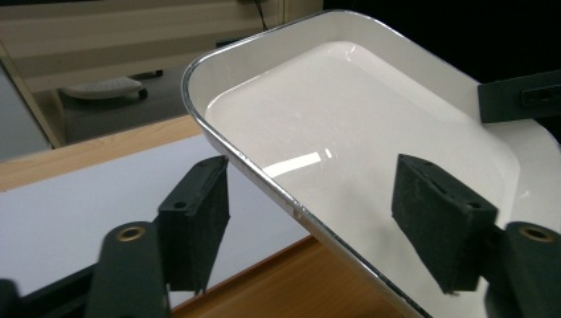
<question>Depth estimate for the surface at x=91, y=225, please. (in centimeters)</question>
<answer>About 27.2 cm.</answer>
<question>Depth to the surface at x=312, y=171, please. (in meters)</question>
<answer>About 0.149 m.</answer>
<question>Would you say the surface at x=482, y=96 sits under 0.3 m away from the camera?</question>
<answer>Yes.</answer>
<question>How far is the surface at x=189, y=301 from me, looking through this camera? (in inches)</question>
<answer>About 8.2 in.</answer>
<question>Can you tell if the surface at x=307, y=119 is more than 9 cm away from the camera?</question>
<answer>Yes.</answer>
